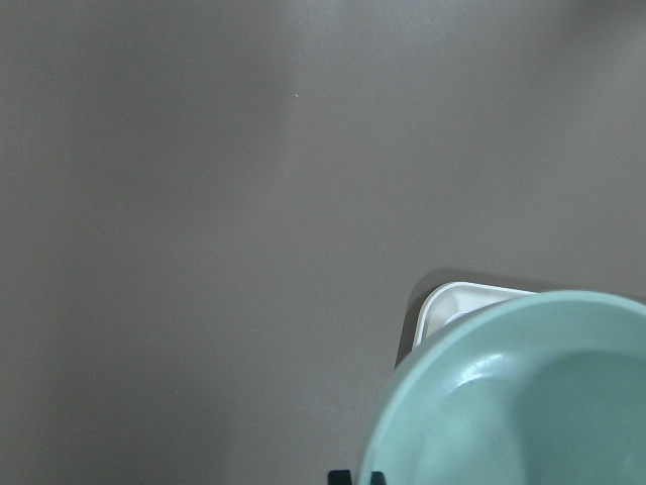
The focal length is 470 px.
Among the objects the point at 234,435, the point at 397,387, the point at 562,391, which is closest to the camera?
the point at 397,387

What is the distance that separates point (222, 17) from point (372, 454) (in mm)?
286

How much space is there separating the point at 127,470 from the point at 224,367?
9.9 centimetres

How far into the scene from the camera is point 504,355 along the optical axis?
201 millimetres

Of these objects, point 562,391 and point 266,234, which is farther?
point 266,234

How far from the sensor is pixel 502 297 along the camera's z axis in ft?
1.352

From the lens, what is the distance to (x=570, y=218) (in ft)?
1.398

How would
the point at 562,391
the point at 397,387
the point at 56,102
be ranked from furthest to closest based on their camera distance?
the point at 56,102 > the point at 562,391 > the point at 397,387

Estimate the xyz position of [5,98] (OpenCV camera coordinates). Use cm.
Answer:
(-19.3, -8.9, 28.4)

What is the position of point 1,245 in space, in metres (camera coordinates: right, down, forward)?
(-0.202, 0.000, 0.294)

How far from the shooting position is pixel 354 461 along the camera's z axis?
39.2cm

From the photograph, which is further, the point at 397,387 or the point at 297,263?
the point at 297,263

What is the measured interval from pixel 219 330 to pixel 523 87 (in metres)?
0.315

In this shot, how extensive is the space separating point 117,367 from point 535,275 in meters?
0.352

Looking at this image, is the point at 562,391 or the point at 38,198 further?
the point at 38,198

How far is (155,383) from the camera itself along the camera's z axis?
334mm

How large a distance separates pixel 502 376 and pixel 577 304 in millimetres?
45

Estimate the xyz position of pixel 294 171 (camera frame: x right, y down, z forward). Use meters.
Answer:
(-0.021, -0.054, 0.344)

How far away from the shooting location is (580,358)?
0.643 feet

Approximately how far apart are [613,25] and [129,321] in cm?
46.9

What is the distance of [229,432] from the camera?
0.355 metres

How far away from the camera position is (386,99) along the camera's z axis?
0.358 meters

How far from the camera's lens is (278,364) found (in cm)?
36.0
